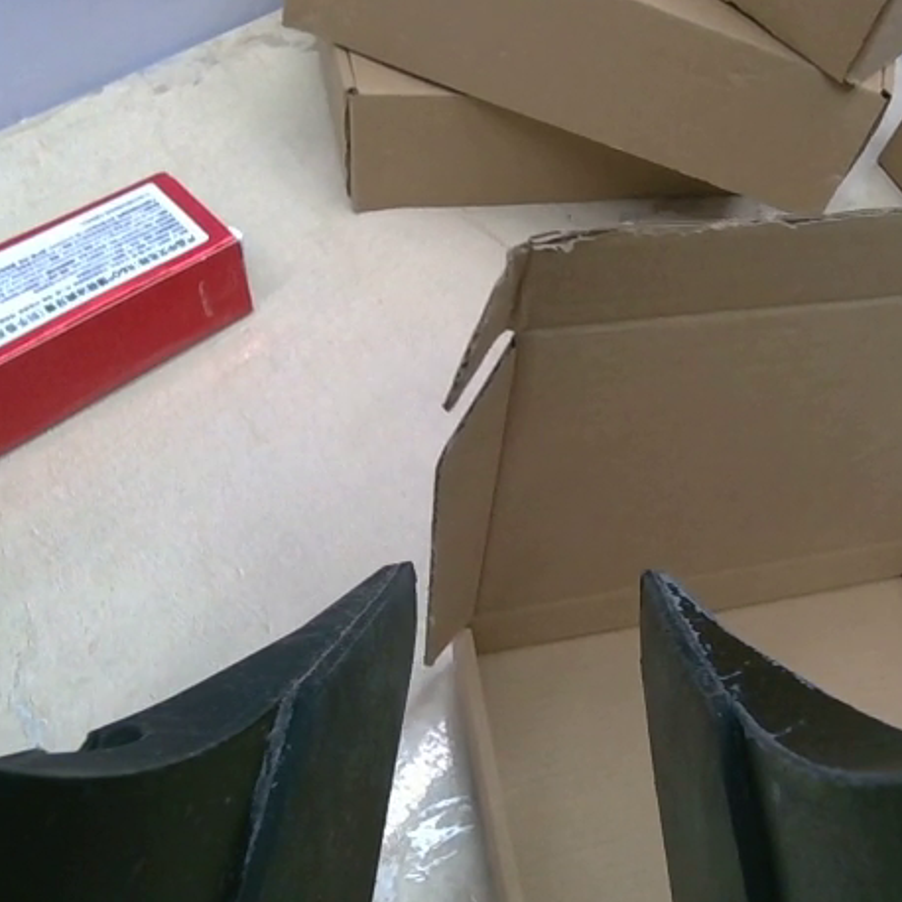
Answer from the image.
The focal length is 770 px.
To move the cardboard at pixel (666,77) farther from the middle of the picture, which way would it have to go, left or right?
right
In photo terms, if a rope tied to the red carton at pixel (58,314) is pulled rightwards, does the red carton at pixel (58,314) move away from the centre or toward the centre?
toward the centre
